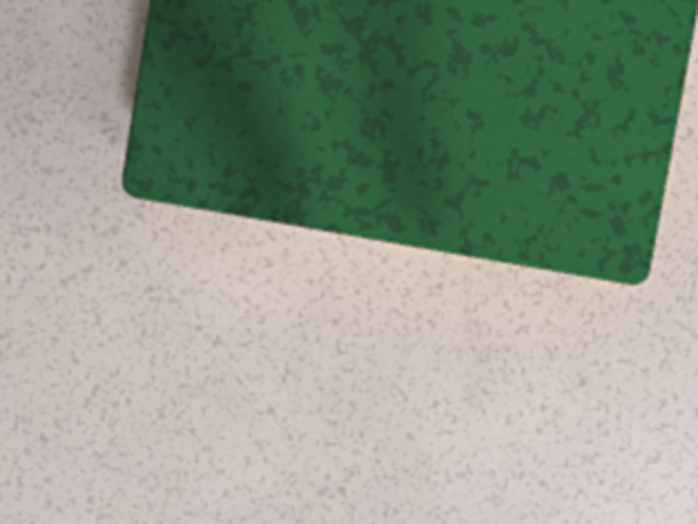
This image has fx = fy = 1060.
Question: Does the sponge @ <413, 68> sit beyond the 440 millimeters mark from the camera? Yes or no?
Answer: No.

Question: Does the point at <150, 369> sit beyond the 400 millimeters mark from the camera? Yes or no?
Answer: No.

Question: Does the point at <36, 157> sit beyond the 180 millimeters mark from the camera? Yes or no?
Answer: Yes.

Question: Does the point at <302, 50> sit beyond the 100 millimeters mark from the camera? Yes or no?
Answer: Yes.

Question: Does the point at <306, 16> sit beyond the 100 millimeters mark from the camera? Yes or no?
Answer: Yes.

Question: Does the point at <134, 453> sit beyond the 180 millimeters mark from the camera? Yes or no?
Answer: Yes.

